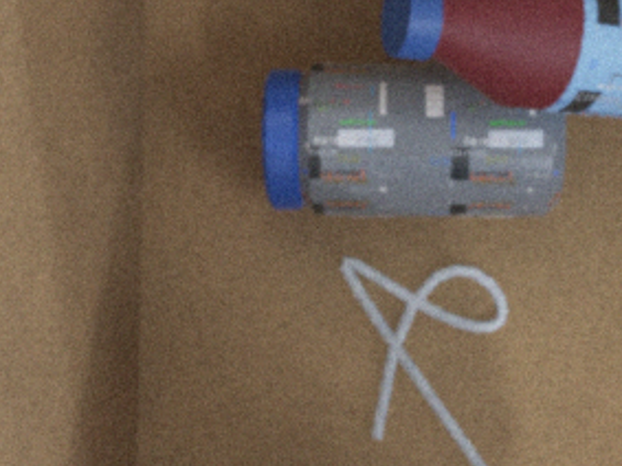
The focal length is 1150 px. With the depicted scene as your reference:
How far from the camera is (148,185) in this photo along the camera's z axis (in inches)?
22.27

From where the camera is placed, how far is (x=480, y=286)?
0.545 m

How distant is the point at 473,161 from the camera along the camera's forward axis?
1.606 ft

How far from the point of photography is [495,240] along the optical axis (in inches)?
21.56

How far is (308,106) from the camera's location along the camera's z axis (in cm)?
49.6

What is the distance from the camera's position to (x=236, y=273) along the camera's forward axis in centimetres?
55.6

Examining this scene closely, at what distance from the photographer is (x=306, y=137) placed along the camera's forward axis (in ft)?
1.623
